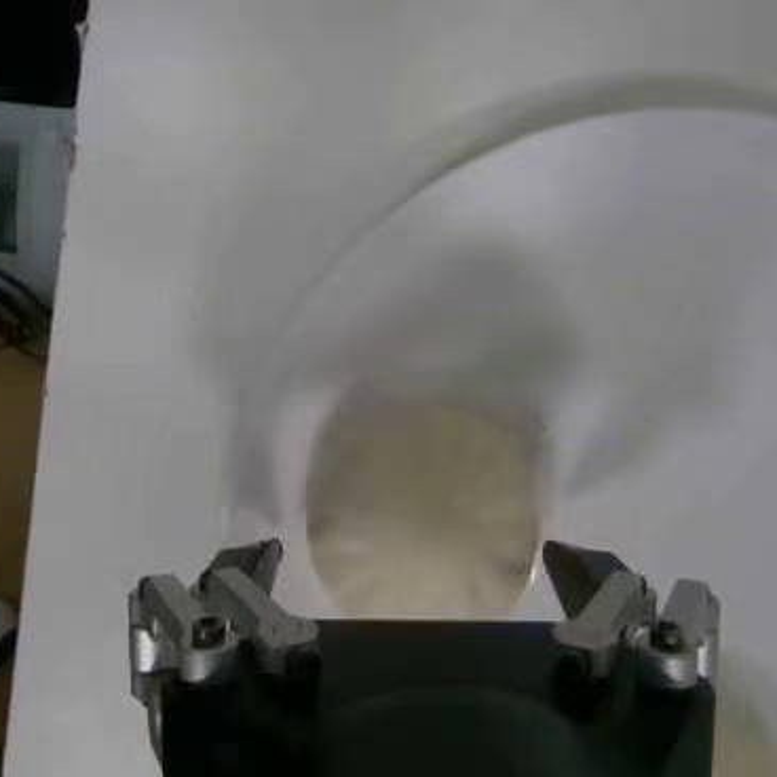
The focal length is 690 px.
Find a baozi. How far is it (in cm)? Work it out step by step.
Pixel: (427, 505)
Opposite edges: (309, 510), (535, 510)
Apparent size = 535 - 309 = 226 px
Actual size ~ 8.3 cm
Depth = focal length * actual size / apparent size = 690 * 8.3 / 226 = 25.3 cm
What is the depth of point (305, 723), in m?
0.132
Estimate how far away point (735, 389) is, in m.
0.254
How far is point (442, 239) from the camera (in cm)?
24.4
